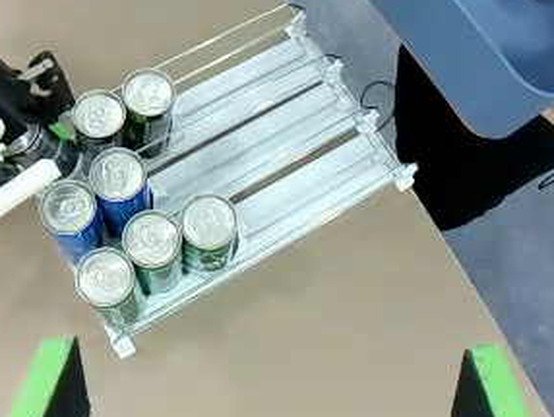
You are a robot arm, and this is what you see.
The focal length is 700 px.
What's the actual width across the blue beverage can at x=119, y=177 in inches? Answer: 1.8 inches
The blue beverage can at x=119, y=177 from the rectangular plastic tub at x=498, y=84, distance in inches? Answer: 13.2 inches
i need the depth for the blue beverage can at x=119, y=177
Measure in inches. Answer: 24.3 inches
